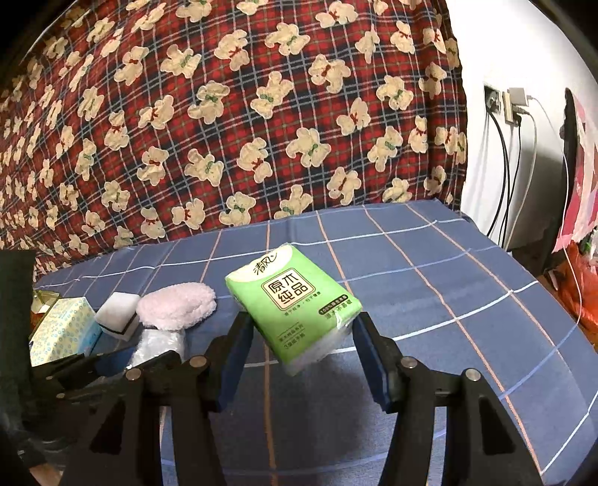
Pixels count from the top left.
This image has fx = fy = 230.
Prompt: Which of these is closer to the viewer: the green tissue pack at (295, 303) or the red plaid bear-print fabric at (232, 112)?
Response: green tissue pack

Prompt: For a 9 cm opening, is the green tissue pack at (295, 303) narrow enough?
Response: yes

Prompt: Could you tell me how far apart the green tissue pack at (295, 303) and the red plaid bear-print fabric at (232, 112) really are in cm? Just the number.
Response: 34.8

